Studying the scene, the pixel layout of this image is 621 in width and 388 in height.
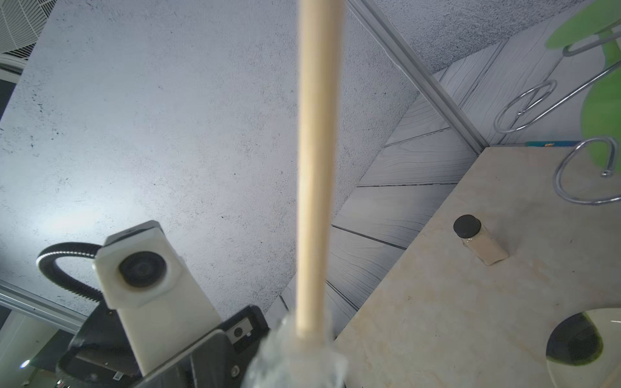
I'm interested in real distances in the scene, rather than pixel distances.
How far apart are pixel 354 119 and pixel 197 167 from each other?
0.41m

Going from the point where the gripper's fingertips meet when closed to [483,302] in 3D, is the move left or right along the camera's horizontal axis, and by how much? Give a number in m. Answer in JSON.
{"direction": "right", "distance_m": 0.331}

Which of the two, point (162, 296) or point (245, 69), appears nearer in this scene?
point (162, 296)

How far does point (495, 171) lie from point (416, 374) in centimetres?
47.2

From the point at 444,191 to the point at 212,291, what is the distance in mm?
720

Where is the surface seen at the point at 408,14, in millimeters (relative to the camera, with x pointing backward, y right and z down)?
(-488, 228, -402)

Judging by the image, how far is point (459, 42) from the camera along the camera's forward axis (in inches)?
17.79

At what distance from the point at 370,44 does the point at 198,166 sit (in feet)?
1.65

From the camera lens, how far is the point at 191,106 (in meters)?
0.49

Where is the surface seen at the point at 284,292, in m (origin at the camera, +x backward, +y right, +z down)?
(-0.643, -0.065, 0.238)

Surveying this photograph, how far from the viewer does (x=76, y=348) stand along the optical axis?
15.2 cm

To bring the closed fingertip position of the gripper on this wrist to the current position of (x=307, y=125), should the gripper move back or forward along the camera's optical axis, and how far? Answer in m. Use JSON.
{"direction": "back", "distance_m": 0.044}

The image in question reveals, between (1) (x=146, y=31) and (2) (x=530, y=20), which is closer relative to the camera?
(2) (x=530, y=20)

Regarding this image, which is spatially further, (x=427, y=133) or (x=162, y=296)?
(x=427, y=133)

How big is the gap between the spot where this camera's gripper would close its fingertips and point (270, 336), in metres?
0.02

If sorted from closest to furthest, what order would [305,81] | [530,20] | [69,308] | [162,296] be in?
[305,81] → [162,296] → [530,20] → [69,308]

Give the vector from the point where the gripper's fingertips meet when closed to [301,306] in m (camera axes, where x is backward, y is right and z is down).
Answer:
(0.022, -0.002, -0.019)

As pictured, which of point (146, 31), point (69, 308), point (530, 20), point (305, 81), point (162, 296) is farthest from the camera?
point (69, 308)

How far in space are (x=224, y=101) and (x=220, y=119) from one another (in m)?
0.04

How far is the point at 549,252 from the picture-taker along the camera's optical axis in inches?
14.64

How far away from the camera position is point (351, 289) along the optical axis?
68.0cm

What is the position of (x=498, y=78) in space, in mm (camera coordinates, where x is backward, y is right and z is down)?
(-453, 400, -248)

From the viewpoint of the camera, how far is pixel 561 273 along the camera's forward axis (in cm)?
34.6

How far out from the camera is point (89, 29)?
16.86 inches

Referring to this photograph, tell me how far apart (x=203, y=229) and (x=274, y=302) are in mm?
284

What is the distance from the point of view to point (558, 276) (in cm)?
34.7

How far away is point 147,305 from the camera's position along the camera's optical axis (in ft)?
0.40
